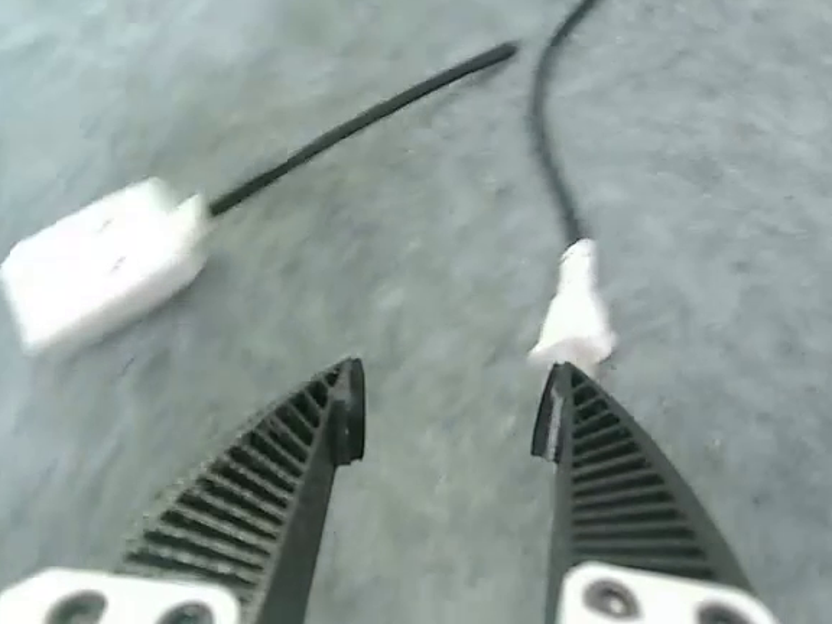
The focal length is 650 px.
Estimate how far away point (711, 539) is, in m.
0.084
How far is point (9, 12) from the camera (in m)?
0.260
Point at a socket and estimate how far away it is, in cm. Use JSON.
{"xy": [101, 263], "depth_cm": 19.3}
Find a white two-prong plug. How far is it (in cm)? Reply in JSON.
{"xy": [575, 312], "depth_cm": 19.7}
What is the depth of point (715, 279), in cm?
21.8
